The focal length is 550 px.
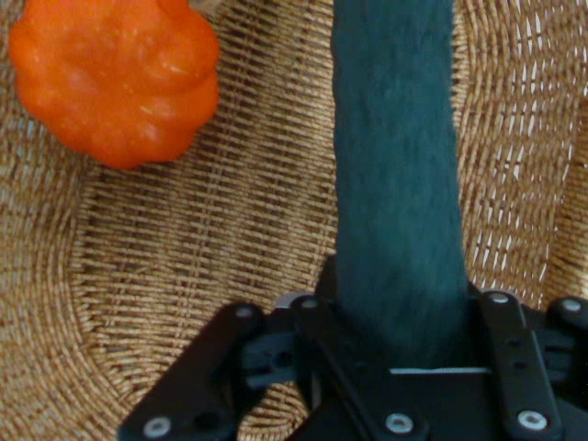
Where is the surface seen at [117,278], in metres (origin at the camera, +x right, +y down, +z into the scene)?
(-0.086, 0.029, 0.272)

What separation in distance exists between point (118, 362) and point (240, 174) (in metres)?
0.109

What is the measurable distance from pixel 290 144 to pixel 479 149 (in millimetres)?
97

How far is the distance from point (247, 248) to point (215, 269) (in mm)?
19

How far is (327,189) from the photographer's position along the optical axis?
28.2 cm

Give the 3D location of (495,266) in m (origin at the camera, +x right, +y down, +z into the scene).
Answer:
(0.101, 0.024, 0.282)

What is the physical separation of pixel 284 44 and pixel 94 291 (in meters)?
0.154

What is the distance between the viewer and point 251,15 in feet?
0.911

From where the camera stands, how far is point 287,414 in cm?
28.1

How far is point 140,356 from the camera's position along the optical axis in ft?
0.890

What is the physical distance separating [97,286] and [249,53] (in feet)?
0.448

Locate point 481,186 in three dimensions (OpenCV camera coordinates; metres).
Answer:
(0.096, -0.017, 0.286)

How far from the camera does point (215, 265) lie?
27.6cm

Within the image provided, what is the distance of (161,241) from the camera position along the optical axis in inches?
10.78

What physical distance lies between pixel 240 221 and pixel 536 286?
151 mm

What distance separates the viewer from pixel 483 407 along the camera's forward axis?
0.354 ft

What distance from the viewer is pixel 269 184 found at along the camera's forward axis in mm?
278

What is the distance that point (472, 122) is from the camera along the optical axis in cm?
29.0
